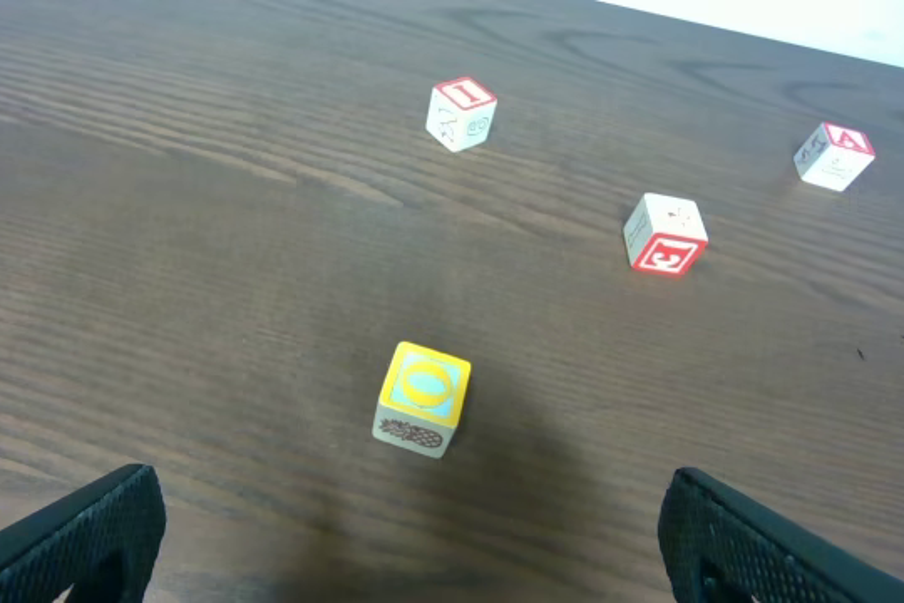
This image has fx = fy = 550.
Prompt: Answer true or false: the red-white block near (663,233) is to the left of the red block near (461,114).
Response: False

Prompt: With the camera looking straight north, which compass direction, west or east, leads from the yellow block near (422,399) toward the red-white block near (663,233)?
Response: East

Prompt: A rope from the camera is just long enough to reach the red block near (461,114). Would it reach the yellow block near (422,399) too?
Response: Yes

